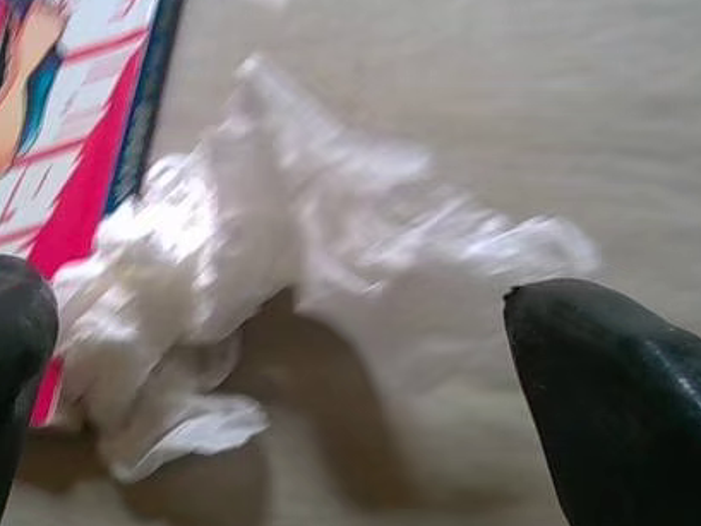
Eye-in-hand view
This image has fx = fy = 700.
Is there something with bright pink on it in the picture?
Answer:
Yes, at the left side.
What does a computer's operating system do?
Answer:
It manages the hardware and lets other programs run.
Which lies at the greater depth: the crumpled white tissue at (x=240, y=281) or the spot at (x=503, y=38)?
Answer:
the spot at (x=503, y=38)
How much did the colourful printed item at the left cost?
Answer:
I can't tell its price from the photo.
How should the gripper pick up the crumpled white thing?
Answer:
Pinch it gently to avoid tearing it.
